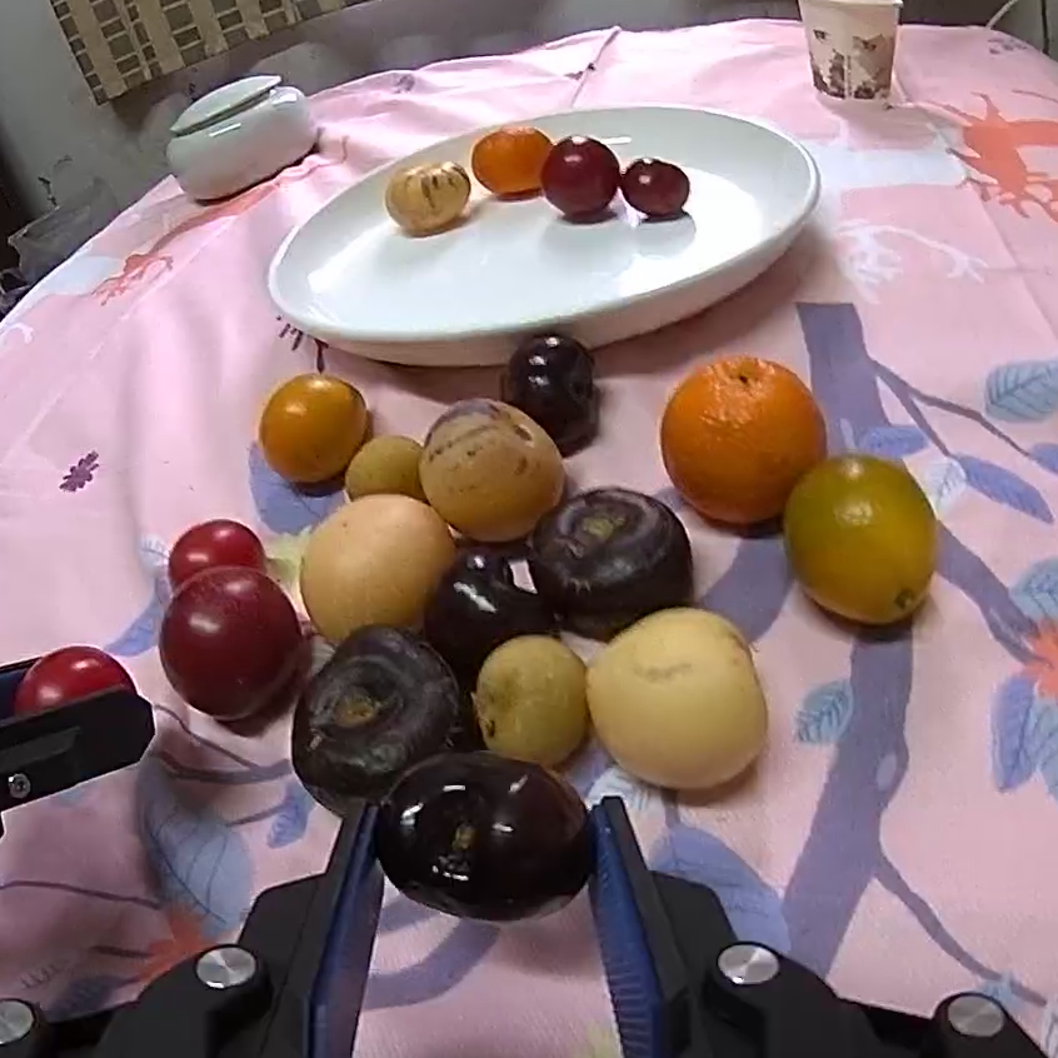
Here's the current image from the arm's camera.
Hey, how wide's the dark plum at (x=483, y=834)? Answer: About 30 mm, judging by the image.
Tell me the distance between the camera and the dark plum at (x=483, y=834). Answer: It's roughly 103 mm from the lens.
